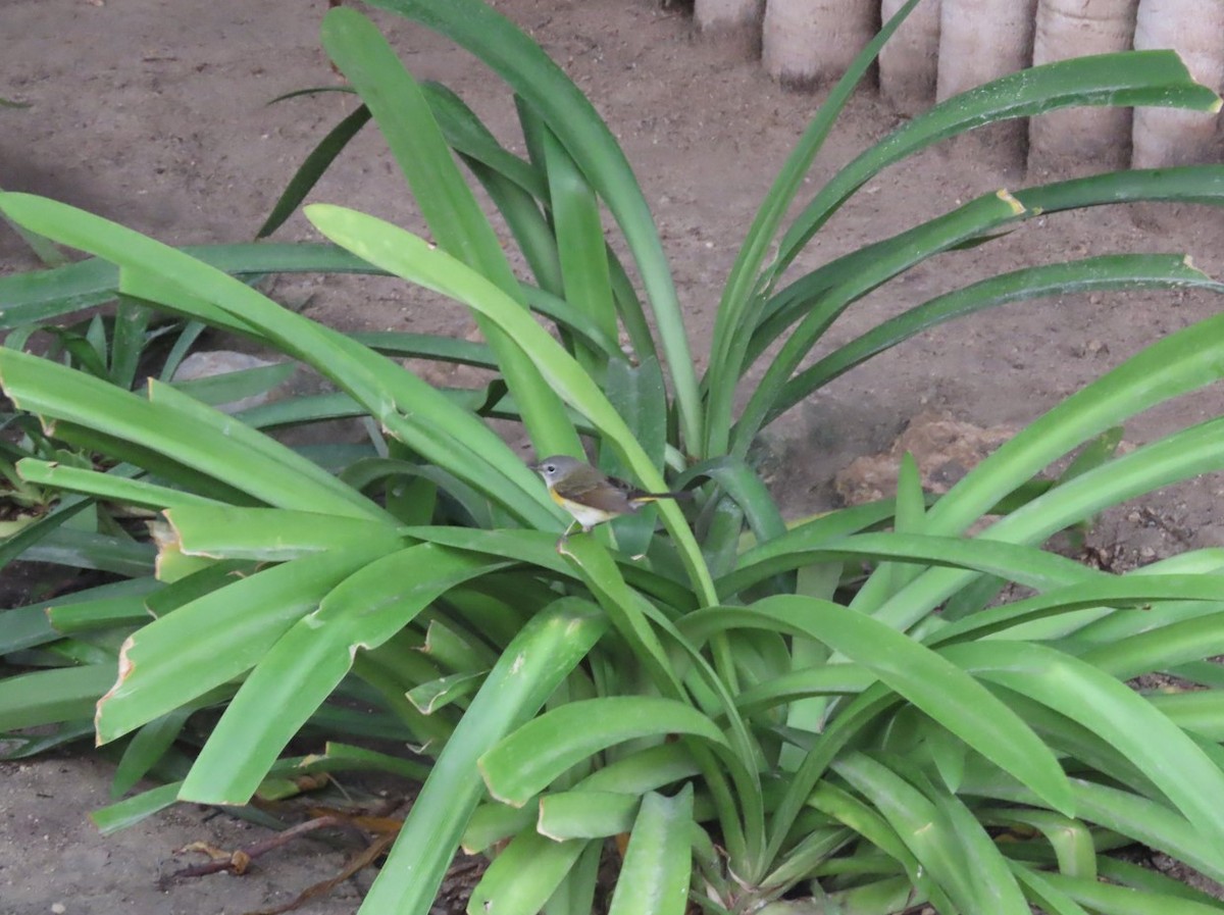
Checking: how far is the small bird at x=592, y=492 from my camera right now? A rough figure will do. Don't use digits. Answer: One hundred forty centimetres
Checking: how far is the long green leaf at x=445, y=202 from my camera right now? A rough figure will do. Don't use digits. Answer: One hundred fifty-three centimetres
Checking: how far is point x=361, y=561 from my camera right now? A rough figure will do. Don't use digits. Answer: One hundred thirty centimetres
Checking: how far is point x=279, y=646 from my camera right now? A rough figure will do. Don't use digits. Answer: One hundred twenty-one centimetres
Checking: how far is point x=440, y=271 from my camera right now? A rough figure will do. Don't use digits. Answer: One hundred twenty centimetres
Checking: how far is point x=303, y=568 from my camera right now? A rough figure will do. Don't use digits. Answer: One hundred twenty-seven centimetres
